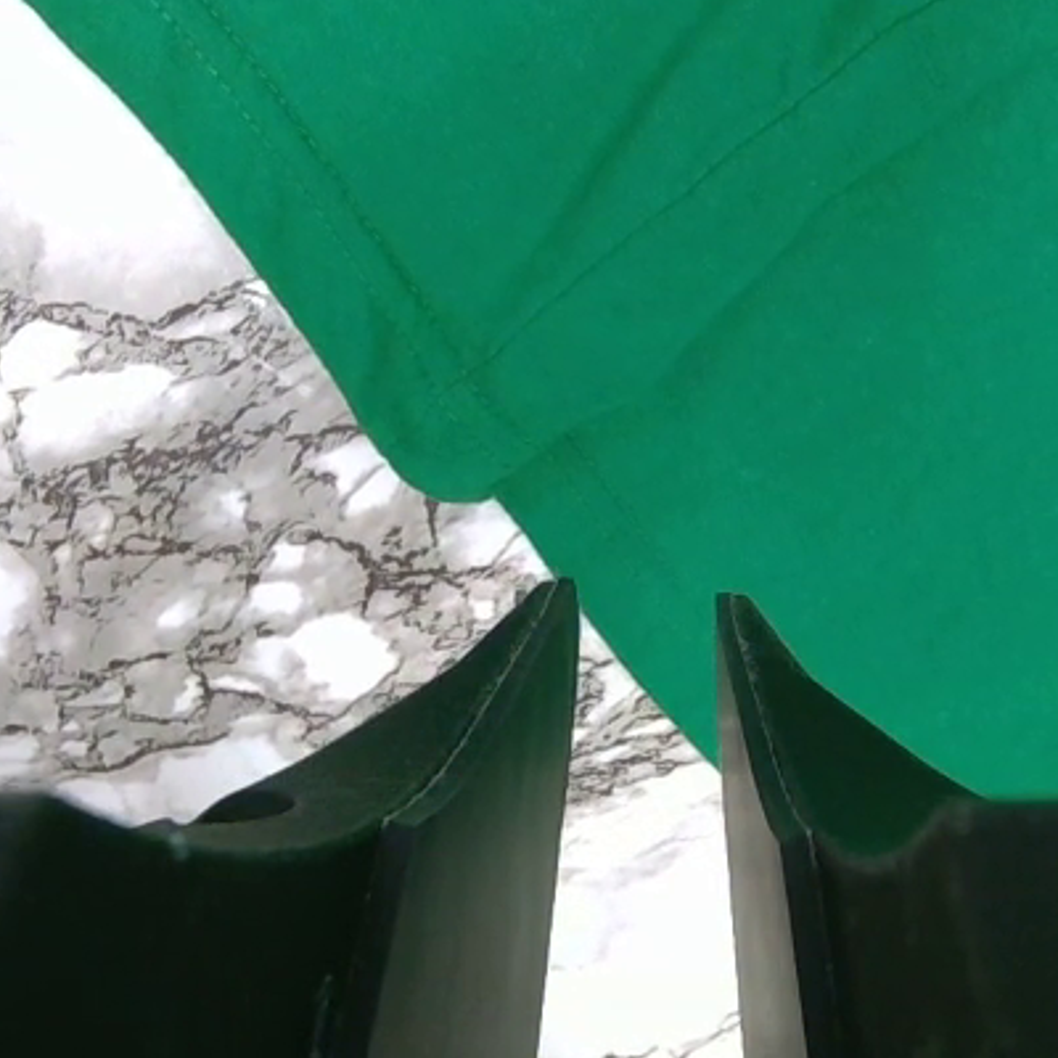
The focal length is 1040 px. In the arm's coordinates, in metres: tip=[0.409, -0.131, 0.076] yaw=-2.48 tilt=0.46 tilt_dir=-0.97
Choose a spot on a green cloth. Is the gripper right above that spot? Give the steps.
Green cloth: at (958, 247)
Where the gripper would land: (639, 467)
Offset right in the picture: about 0.057 m
Offset up in the picture: about 0.042 m
Picture right, in the arm's axes = (cos(yaw), sin(yaw)) = (cos(-2.48), sin(-2.48)) = (-0.789, -0.614)
Picture up, in the arm's axes = (-sin(yaw), cos(yaw)) = (0.614, -0.789)
Move = offset right * picture right + offset up * picture up = 0.057 * (-0.789, -0.614) + 0.042 * (0.614, -0.789) = (-0.019, -0.068) m
Target = tip + move = (0.409, -0.131) + (-0.019, -0.068) = (0.390, -0.199) m
Distance to move = sqrt((-0.019)^2 + (-0.068)^2) = 0.071 m
Lined up (within 0.02 m)? 0.071 >= 0.02, so no
